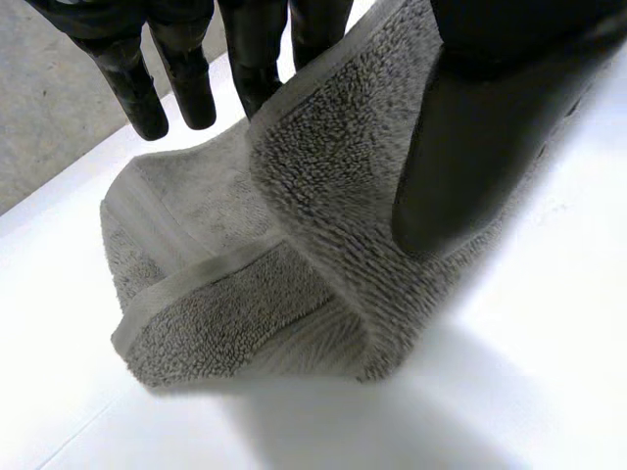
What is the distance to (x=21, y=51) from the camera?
54.2 centimetres

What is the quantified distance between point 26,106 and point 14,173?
0.10 meters

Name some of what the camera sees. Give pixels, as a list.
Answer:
- towel (295, 196)

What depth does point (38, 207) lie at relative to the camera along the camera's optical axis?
1.837 ft

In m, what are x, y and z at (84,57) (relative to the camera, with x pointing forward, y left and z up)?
(0.589, 0.355, 0.280)

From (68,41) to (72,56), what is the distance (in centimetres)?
2.0

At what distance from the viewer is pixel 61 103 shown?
589 millimetres

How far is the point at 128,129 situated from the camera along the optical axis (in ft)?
2.07

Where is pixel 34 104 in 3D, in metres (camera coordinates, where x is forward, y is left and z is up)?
(0.570, 0.418, 0.201)

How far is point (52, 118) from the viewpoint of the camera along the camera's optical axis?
23.18 inches

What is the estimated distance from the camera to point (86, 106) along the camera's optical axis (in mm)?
610

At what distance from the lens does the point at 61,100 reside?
23.15 inches

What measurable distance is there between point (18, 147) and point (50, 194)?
0.09 metres

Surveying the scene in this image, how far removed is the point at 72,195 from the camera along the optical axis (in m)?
0.55

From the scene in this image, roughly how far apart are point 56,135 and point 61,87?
2.89 inches
